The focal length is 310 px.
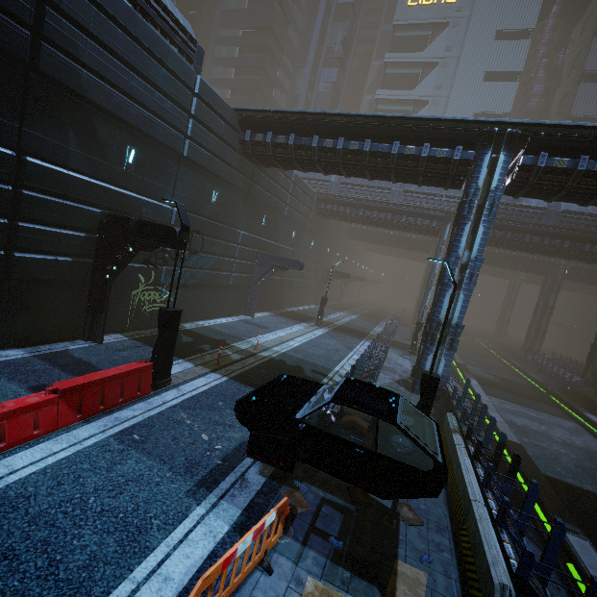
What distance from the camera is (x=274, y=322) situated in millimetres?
23166

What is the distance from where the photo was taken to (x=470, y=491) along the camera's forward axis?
6.50m

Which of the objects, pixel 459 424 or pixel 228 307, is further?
pixel 228 307

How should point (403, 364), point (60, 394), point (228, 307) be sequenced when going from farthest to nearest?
point (228, 307) > point (403, 364) > point (60, 394)

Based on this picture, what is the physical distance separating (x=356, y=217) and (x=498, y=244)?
12596 millimetres

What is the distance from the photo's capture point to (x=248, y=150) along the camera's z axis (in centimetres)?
1741

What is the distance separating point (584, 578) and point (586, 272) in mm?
41406

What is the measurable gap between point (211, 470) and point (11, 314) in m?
8.44

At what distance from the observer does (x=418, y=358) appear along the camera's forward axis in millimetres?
15739

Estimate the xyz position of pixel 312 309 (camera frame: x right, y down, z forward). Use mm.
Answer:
(1658, 1223, 35604)

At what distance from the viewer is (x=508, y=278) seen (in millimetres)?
51889

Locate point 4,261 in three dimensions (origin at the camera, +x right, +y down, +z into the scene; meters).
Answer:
(-8.68, -1.08, 9.03)

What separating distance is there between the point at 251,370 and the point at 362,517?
288 inches

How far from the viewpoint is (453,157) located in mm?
13469

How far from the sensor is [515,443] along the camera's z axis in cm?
1240

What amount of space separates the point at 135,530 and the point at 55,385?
3667mm

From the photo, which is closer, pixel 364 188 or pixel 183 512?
pixel 183 512

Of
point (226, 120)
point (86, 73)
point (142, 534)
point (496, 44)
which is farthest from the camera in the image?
point (496, 44)

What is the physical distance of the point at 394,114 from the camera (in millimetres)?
13727

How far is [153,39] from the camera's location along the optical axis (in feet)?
37.4

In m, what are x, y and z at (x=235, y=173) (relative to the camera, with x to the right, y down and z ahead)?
(-3.70, -7.27, 17.88)

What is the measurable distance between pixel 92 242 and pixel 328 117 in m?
12.2

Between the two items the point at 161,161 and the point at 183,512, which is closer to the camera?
the point at 183,512
